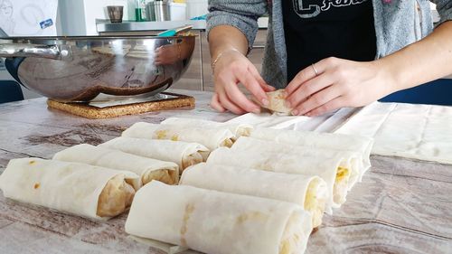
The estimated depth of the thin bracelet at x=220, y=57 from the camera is 119 centimetres.
